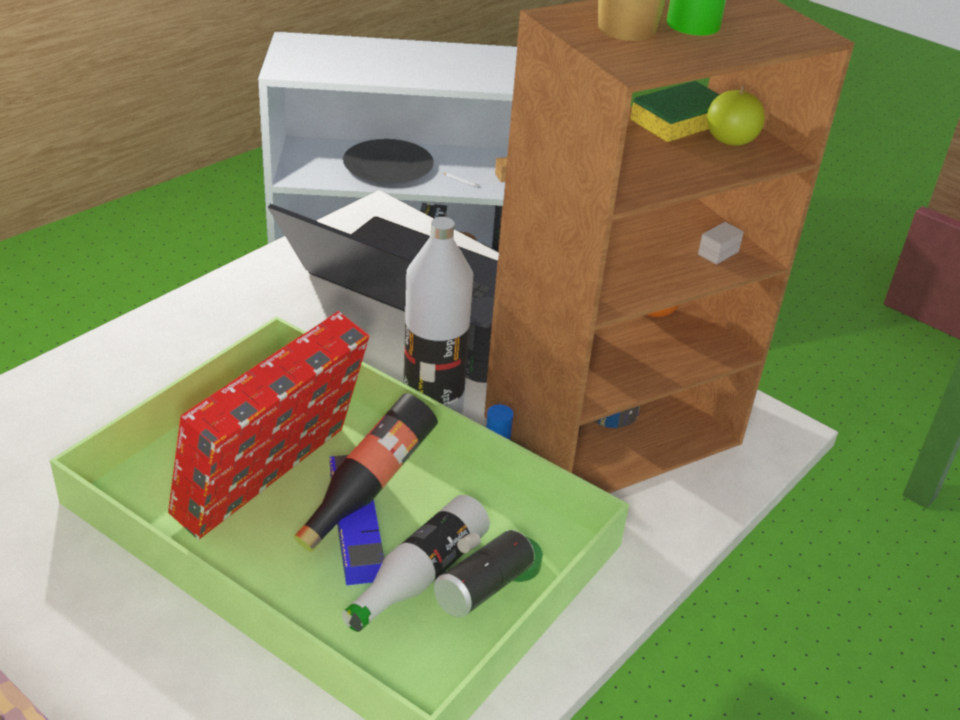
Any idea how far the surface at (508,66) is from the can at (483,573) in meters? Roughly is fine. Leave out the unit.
1.8
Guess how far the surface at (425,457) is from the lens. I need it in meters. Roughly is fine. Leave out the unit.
1.6
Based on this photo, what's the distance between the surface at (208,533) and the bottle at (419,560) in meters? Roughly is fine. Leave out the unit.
0.3
